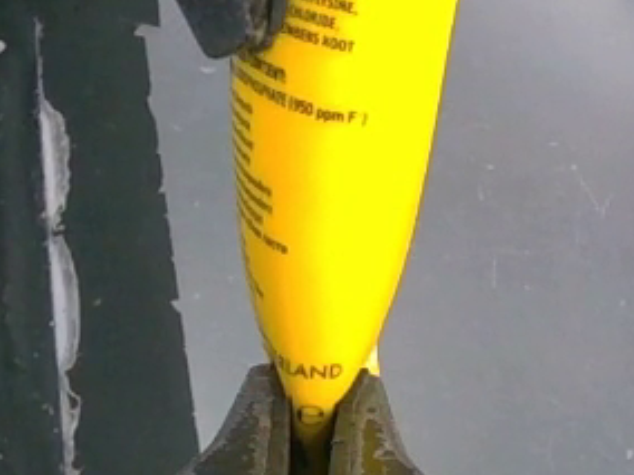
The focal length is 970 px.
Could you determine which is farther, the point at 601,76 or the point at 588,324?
the point at 601,76

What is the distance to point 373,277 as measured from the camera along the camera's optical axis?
12.0 centimetres

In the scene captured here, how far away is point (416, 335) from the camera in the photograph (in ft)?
1.576

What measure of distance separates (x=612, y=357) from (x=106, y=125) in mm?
299

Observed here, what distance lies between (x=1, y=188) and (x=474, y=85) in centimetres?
28.3

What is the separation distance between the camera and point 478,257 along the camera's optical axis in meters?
0.519

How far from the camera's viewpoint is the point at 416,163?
0.117m

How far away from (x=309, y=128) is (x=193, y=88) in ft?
1.253

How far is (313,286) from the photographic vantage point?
4.69 inches

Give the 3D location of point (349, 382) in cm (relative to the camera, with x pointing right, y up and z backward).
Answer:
(0.5, -1.9, -12.7)

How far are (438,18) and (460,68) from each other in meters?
0.479

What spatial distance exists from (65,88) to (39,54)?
0.80 inches

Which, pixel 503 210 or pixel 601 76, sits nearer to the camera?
pixel 503 210

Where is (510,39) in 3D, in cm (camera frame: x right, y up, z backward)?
(12.2, 12.4, -60.5)

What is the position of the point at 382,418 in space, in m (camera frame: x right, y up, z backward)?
(0.008, -0.022, -0.118)

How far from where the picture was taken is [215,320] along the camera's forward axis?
437 mm

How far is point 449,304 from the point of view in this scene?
1.632 ft

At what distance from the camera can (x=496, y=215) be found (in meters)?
0.538

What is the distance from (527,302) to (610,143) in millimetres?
145

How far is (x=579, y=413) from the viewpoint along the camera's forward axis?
50.4 cm
